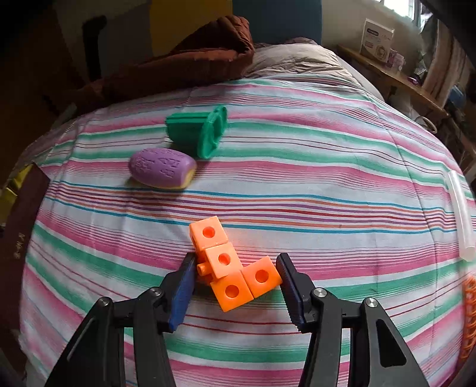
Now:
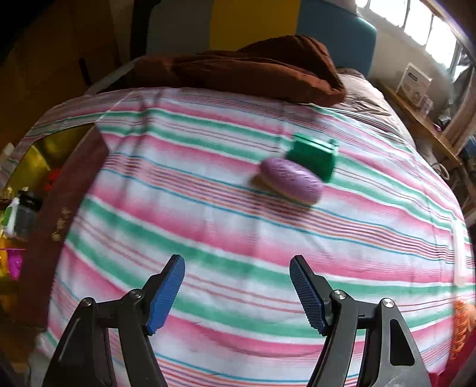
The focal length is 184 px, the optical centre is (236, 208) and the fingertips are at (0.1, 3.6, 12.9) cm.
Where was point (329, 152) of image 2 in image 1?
[201, 122]
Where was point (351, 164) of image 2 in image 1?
[262, 128]
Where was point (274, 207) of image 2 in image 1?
[141, 201]
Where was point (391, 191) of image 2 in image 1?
[332, 147]
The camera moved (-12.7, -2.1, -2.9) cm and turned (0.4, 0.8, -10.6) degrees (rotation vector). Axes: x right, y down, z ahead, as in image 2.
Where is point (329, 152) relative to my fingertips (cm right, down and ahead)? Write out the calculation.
In image 1: (201, 122)
Lens distortion: too large to triangulate
Estimated depth: about 18.6 cm
Right of the camera: about 10.7 cm
Down from the camera: about -6.4 cm
From the fingertips = (right, down, depth) - fingertips = (10.7, -6.4, 18.6) - (0.1, 3.6, 12.9) = (10.6, -10.0, 5.7) cm
If I closed now, would that point be between the fingertips? no
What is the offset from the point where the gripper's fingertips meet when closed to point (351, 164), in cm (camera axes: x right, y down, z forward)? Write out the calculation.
In image 1: (262, 128)
Lens distortion: too large to triangulate
Estimated depth: about 22.7 cm
Right of the camera: about 17.0 cm
Down from the camera: about -6.4 cm
From the fingertips = (right, down, depth) - fingertips = (17.0, -6.4, 22.7) - (0.1, 3.6, 12.9) = (16.9, -10.0, 9.8) cm
If I closed now, would that point be between the fingertips? no
